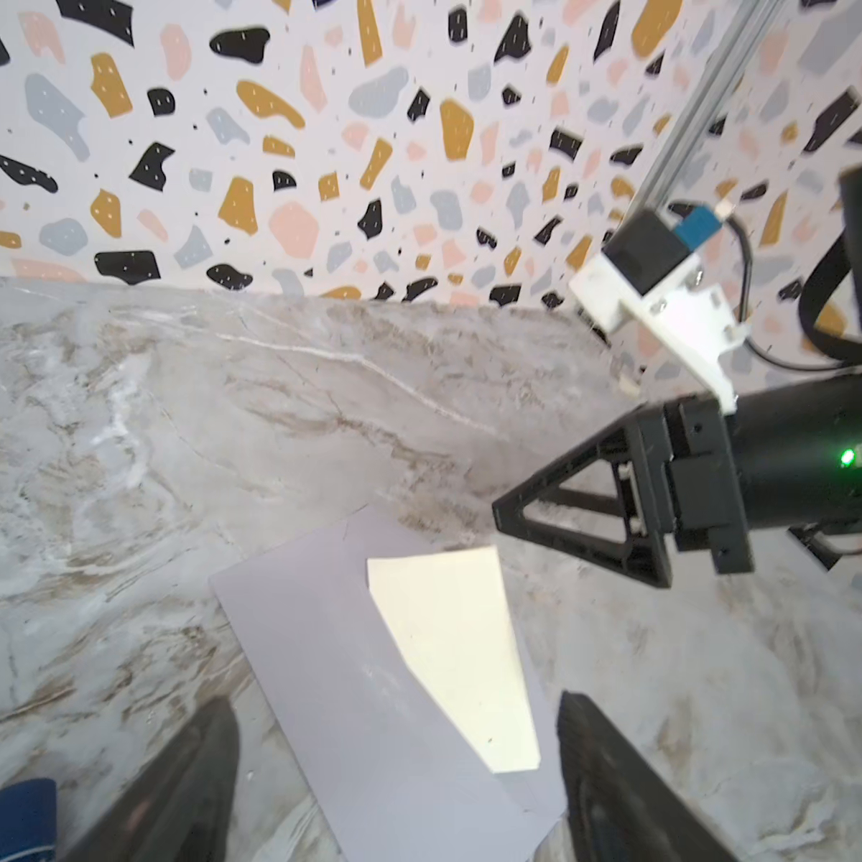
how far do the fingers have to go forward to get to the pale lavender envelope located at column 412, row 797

Around 9.4cm

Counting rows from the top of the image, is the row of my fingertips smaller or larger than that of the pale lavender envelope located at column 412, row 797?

Smaller

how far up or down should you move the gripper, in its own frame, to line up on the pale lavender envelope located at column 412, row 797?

Down by 18.3cm

